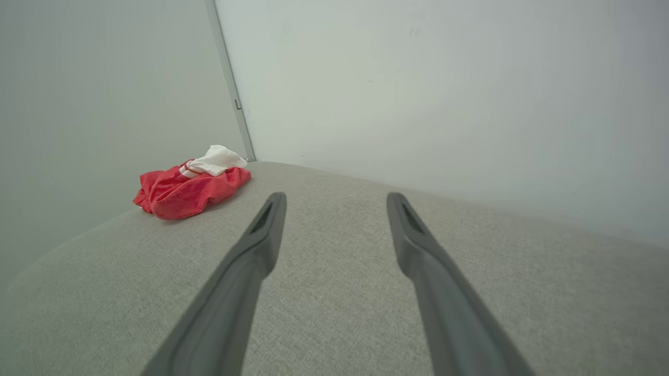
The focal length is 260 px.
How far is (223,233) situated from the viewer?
0.35m

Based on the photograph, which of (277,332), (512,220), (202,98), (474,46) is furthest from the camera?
(202,98)

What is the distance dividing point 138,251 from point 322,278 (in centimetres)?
26.7

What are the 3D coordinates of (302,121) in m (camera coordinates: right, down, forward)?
(-0.095, -0.200, 0.791)

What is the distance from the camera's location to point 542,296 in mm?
215

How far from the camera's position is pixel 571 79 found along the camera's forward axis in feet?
1.26

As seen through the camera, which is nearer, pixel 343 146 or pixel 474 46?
pixel 474 46

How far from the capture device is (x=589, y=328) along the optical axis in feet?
0.60

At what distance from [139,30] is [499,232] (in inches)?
37.19

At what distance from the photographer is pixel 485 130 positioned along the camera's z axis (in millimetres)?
489

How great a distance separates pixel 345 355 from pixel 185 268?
0.21 meters

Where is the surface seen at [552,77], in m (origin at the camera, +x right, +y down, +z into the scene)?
(0.356, -0.177, 0.398)

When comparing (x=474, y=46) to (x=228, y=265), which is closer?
(x=228, y=265)

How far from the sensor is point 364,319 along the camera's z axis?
215 millimetres

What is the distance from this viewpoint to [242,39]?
80.5 cm

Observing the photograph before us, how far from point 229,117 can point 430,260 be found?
97.8 centimetres

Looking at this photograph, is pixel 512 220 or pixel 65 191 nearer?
pixel 512 220

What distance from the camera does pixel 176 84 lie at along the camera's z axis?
0.77m

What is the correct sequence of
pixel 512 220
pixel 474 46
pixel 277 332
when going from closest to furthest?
pixel 277 332, pixel 512 220, pixel 474 46

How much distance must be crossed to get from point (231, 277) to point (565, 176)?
57.4cm

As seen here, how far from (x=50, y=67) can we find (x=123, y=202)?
0.37 metres

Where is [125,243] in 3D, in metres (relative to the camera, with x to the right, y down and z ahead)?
(-0.306, 0.086, 0.367)

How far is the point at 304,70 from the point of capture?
704 millimetres
